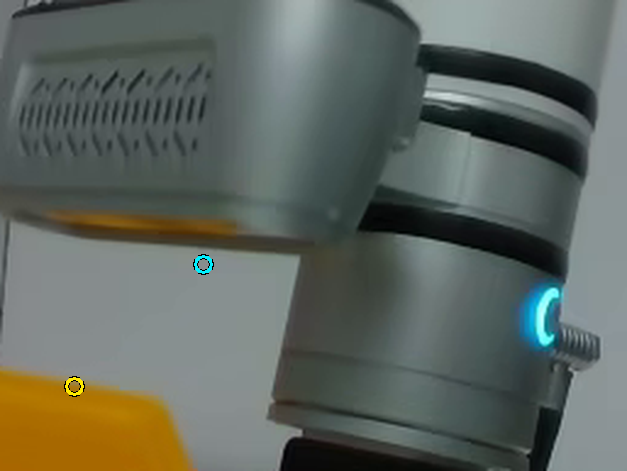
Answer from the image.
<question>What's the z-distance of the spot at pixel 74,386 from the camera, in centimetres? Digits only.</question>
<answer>52.4</answer>
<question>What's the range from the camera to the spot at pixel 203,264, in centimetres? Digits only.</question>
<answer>89.0</answer>
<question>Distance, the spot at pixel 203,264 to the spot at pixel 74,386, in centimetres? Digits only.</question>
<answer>36.8</answer>
